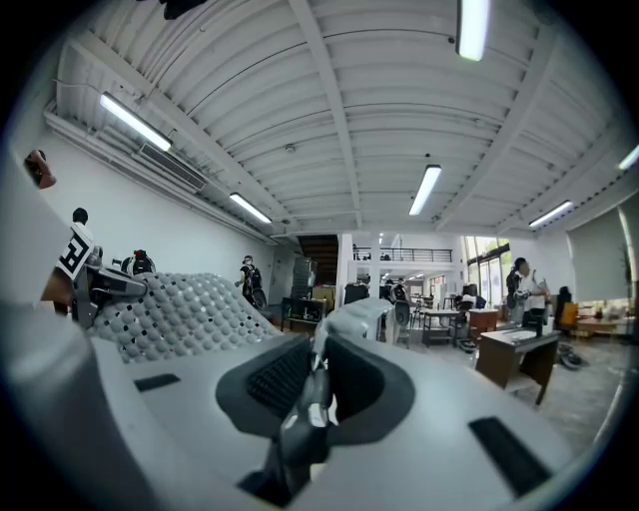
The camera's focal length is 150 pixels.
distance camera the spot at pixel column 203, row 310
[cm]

Around 28.8 centimetres.

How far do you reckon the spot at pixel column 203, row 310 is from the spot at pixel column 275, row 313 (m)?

Around 4.196 metres.

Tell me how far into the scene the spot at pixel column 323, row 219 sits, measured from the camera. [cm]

Around 374.4 centimetres.

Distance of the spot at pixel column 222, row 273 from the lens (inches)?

Around 135.1 inches.

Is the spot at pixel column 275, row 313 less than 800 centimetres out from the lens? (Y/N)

Y.

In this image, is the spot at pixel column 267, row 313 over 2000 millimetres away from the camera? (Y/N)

Y.

